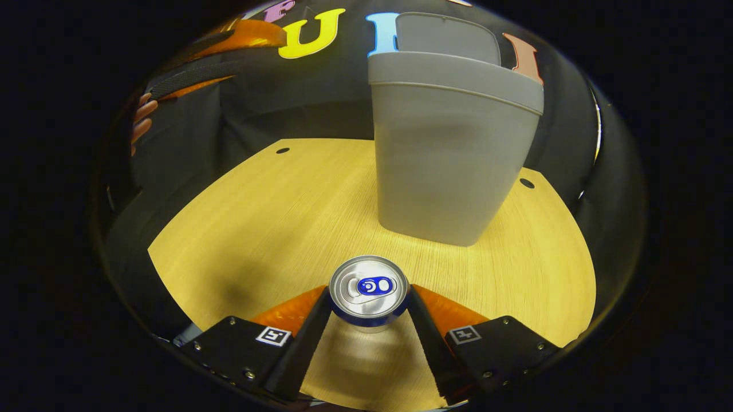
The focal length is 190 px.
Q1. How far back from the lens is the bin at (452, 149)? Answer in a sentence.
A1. From where the picture was taken, the bin at (452, 149) is about 165 millimeters away.

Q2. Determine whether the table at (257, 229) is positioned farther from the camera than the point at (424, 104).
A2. yep

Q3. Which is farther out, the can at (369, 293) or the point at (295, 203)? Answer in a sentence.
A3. Of the pair the can at (369, 293) and the point at (295, 203), the one farther out is the point at (295, 203).

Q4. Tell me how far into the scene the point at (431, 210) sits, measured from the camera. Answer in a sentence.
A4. The z-distance from the camera to the point at (431, 210) is 238 millimeters.

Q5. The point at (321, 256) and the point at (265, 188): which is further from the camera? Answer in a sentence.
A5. Given the point at (321, 256) and the point at (265, 188), the farther one from the lens is the point at (265, 188).

